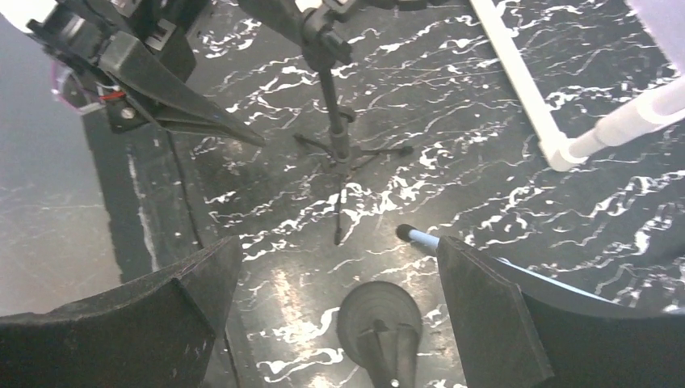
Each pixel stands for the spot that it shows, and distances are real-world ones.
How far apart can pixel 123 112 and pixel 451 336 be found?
584mm

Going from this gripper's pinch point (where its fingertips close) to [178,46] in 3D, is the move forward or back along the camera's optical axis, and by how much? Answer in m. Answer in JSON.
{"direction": "forward", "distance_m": 0.092}

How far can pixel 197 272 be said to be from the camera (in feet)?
0.342

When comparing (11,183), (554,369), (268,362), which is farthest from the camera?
(11,183)

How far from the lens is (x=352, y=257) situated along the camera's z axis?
1.562 feet

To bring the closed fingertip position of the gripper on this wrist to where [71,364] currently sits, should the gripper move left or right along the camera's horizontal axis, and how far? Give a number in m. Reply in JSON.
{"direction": "left", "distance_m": 0.042}

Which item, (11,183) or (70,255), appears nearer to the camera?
(70,255)

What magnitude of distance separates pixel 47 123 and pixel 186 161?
250mm

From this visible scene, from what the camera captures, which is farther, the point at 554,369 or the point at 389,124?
the point at 389,124

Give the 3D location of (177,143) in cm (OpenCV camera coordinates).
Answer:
(-25.5, -8.3, 53.6)

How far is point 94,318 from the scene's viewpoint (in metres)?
0.063

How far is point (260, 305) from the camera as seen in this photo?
0.471 m

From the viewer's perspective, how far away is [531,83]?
484 millimetres

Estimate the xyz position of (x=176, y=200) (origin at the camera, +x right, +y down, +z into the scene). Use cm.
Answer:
(-24.7, 0.4, 51.6)

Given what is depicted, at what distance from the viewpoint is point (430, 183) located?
49.1cm

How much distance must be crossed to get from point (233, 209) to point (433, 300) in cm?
30.3

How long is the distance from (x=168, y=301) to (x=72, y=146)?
0.607 m

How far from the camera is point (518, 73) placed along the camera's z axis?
0.493 meters

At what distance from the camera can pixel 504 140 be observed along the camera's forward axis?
1.628ft

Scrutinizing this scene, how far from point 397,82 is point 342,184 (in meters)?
0.178

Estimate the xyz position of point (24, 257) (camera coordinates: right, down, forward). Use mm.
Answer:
(-470, 88, 512)

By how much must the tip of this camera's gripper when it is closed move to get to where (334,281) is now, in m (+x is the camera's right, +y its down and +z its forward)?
(-0.010, 0.094, 0.322)

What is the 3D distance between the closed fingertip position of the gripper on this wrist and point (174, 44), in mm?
188

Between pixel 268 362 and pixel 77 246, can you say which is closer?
pixel 268 362

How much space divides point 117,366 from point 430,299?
0.432 meters

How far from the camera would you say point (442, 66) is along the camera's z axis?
0.529 meters

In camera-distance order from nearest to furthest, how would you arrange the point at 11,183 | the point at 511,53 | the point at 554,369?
1. the point at 554,369
2. the point at 511,53
3. the point at 11,183
